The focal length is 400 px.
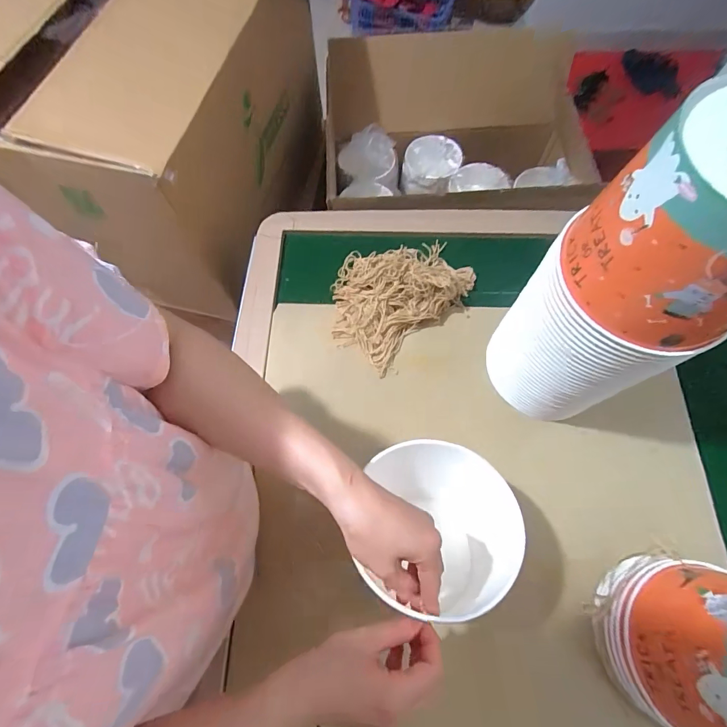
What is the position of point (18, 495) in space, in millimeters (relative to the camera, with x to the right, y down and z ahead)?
(-169, 65, 196)

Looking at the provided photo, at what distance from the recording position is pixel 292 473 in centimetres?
32.6

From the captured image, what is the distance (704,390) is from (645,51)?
1.91 meters

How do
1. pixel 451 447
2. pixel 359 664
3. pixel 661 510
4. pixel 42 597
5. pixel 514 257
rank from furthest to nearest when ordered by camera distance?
1. pixel 514 257
2. pixel 661 510
3. pixel 451 447
4. pixel 359 664
5. pixel 42 597

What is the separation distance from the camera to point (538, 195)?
0.77 metres

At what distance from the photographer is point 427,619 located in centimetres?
32.9

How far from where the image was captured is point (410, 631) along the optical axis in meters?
0.33

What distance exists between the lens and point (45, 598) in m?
0.21

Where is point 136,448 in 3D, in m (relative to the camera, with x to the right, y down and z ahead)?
(-0.146, 0.055, 0.258)

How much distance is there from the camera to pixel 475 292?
25.56 inches

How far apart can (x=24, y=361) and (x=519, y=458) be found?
56.2 centimetres

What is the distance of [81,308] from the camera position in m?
0.24

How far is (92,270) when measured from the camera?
0.837 feet

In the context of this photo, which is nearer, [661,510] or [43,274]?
[43,274]

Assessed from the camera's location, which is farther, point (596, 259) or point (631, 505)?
point (631, 505)

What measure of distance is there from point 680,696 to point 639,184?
43.3 cm

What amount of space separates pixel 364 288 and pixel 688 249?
403 millimetres

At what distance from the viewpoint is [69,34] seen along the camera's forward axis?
67.4cm

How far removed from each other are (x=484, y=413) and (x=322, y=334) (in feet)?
0.89

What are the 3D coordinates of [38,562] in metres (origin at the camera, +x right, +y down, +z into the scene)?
(-0.167, 0.102, 0.205)

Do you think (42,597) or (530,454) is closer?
(42,597)

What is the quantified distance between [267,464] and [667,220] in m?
0.34

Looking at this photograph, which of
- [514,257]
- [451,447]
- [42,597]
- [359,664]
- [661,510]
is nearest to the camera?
[42,597]
